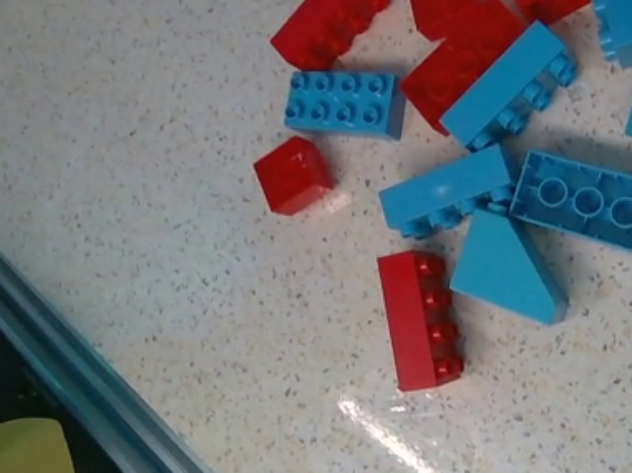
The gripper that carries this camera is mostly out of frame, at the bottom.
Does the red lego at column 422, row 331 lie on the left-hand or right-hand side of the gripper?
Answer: right
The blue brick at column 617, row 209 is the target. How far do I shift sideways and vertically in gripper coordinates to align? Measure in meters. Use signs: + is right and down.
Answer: 0.101, 0.052
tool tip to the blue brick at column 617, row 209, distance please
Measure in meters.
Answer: 0.216
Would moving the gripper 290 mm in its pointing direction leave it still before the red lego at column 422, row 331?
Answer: No
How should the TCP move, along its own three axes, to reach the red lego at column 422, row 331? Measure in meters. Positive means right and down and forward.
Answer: 0.018, 0.110, 0.174
